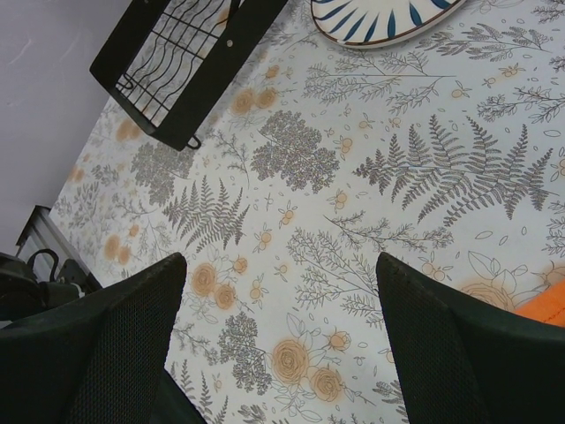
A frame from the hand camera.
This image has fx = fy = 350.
* **pixel (145,344) observed depth:** 11 centimeters
* **nearer of pixel (146,204) and pixel (35,149):** pixel (146,204)
* **true distance pixel (6,277) to pixel (244,27):** 43 centimeters
* **pixel (423,321) distance from viewpoint:** 10 centimeters
* **closer to viewer pixel (47,95) vs pixel (244,27):** pixel (244,27)
* **estimated depth of pixel (6,277):** 43 centimeters
